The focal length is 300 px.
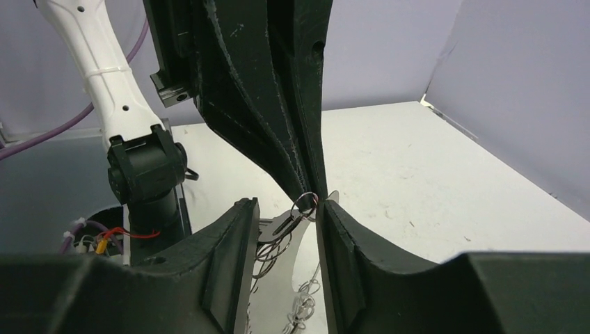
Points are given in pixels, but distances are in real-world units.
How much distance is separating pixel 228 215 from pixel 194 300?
0.195 ft

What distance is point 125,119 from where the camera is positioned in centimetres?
34.9

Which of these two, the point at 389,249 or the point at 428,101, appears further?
the point at 428,101

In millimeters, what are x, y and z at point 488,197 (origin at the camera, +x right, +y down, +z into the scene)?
(389, 61, 595)

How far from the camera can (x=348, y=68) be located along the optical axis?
0.78 metres

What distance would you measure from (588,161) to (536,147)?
98 millimetres

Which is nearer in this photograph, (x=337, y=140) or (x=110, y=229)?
(x=110, y=229)

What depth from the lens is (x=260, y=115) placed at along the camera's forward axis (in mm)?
125

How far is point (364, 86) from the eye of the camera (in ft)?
2.77

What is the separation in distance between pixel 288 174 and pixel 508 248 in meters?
0.52

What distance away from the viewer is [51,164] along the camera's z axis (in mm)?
523

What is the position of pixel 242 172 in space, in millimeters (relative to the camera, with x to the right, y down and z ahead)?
(-94, 10, 567)

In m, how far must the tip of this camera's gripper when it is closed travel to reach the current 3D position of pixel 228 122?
0.05

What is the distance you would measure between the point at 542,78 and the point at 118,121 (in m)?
0.81

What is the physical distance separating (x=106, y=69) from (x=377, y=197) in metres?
0.46

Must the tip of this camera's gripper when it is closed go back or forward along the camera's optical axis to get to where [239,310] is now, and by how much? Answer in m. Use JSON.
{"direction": "back", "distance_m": 0.045}

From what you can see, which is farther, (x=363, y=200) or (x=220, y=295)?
(x=363, y=200)

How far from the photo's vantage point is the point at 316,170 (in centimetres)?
15.0

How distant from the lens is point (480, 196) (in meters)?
0.59

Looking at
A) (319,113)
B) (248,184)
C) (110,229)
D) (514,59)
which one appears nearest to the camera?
(319,113)

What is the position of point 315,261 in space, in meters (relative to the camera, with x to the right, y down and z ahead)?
(0.032, 0.135, 0.429)

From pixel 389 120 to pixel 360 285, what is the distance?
2.610 ft

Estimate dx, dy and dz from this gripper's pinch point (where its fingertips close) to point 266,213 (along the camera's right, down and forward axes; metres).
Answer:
(-0.040, 0.057, 0.341)

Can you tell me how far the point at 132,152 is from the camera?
1.145ft

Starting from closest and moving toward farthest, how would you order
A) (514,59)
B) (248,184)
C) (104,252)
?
(104,252)
(248,184)
(514,59)

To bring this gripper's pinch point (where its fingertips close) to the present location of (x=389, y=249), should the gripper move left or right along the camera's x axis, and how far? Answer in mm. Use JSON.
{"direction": "right", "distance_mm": 30}

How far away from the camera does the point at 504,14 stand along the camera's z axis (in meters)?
0.69
